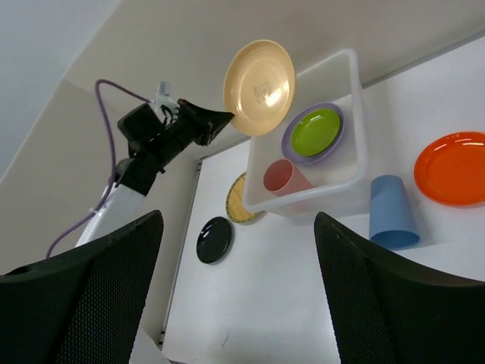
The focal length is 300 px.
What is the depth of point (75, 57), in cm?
87.1
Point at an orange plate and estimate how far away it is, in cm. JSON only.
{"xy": [450, 166], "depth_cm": 55.4}
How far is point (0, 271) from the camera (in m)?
0.699
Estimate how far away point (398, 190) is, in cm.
55.6
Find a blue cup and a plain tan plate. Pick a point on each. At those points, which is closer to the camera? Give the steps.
Blue cup: at (392, 227), depth ≈ 50.7 cm
Plain tan plate: at (260, 76), depth ≈ 63.4 cm
Compare the depths: 50.7 < 63.4
Closer: blue cup
